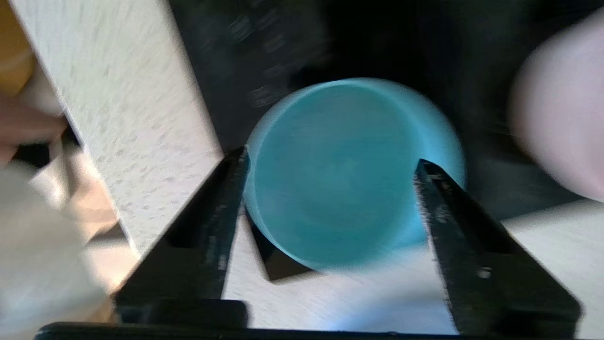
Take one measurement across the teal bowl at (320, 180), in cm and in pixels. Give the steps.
Physical size: about 17.8 cm
Endpoints: (247, 209), (453, 130)
Apparent size = sqrt((453 - 247)^2 + (209 - 130)^2) = 221 px
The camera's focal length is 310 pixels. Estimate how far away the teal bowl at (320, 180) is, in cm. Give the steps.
Depth = focal length * physical size / apparent size = 310 * 17.8 / 221 = 25.0 cm
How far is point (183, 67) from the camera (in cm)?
22.4
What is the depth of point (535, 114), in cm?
23.7
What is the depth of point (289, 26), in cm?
21.9
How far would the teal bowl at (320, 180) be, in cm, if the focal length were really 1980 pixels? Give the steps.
Depth = focal length * physical size / apparent size = 1980 * 17.8 / 221 = 159.5 cm
